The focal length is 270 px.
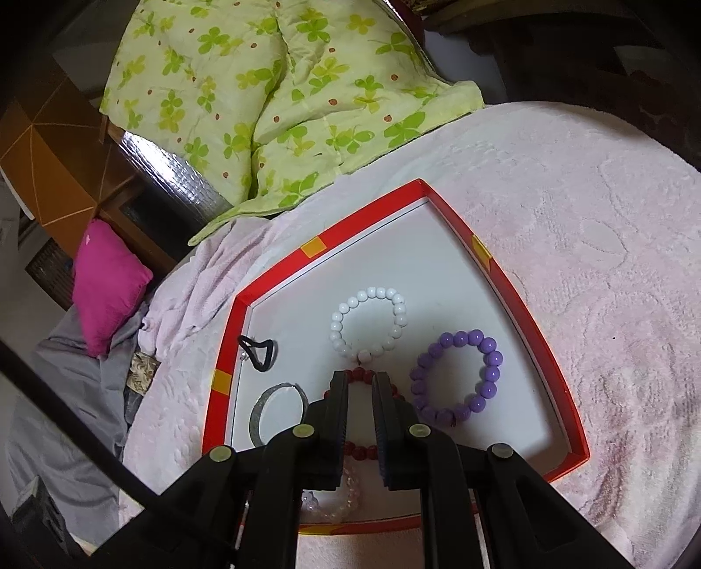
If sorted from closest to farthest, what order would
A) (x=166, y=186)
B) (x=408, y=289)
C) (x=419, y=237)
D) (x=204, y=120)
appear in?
(x=408, y=289) < (x=419, y=237) < (x=204, y=120) < (x=166, y=186)

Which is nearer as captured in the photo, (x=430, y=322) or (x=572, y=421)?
(x=572, y=421)

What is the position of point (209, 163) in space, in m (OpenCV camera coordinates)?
(-0.437, -0.435, 0.632)

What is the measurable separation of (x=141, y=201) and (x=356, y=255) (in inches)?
38.00

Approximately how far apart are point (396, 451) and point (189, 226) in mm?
1082

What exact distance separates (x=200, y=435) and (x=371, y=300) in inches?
10.24

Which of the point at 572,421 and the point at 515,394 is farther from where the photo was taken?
the point at 515,394

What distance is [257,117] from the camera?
1.828 feet

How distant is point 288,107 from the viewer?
1.741 ft

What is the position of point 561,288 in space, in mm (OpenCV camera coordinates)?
(135, -14, 139)

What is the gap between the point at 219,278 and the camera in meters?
0.46

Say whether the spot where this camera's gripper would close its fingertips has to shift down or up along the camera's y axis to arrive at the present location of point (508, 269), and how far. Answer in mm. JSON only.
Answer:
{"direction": "up", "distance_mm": 64}

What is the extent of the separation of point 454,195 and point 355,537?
0.994 feet

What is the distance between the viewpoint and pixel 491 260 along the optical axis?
145 millimetres

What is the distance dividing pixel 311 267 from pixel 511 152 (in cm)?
27.7

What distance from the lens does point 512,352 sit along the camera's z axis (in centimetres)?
13.3

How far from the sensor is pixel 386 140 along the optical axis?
43.2 centimetres

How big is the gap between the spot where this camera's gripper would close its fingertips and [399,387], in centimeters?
4.3

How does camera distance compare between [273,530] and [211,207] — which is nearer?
[273,530]

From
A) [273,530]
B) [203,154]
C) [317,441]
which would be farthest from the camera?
[203,154]

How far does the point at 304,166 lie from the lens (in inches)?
21.63

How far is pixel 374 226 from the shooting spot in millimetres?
271

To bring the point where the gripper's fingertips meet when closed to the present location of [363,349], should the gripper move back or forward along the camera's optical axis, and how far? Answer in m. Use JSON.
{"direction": "forward", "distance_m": 0.061}

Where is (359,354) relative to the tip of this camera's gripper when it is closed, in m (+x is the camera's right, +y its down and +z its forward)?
(0.002, -0.005, 0.058)

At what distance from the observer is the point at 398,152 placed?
0.41 m

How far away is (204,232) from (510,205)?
0.68 m

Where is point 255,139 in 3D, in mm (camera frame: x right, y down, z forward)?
(-272, -462, 592)
